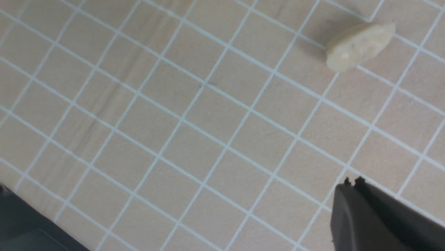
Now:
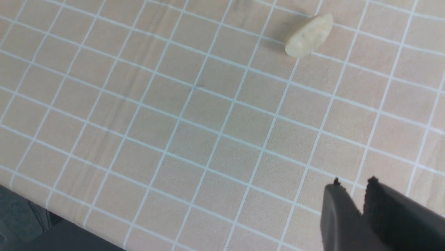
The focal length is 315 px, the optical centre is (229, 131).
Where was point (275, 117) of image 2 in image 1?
[296, 139]
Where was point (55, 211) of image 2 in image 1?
[24, 198]
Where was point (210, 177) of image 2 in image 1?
[206, 195]
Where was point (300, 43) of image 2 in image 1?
[346, 54]
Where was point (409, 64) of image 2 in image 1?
out of view
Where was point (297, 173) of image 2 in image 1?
[308, 212]
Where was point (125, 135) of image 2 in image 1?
[115, 127]
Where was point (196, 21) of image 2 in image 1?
[222, 0]
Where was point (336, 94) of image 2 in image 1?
[376, 124]
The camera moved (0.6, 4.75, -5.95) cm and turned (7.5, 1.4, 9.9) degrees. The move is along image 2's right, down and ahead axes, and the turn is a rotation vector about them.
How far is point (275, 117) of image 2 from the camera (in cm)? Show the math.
Same point in image 1: (296, 139)
Lens distortion: small
With the camera's turn undone = (296, 139) rotated by (-7.5, -1.4, -9.9) degrees = (293, 169)
Disparity in y = 169 − 117 = 52 px
Pixels from centre = 169 − 131 = 38 px
Depth = (focal length × move down − pixels from centre × move ahead) / disparity = (315 × 4.75 − 38 × (-5.95)) / 52 = (1496.25 − (-226.1)) / 52 = 1722.35 / 52 = 33.1 cm
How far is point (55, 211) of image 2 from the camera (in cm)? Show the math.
Same point in image 1: (24, 198)
Lens distortion: small
With the camera's turn undone = (24, 198) rotated by (-7.5, -1.4, -9.9) degrees = (22, 282)
Disparity in y = 282 − 211 = 71 px
Pixels from centre = 282 − 131 = 151 px
Depth = (focal length × move down − pixels from centre × move ahead) / disparity = (315 × 4.75 − 151 × (-5.95)) / 71 = (1496.25 − (-898.45)) / 71 = 2394.7 / 71 = 33.7 cm
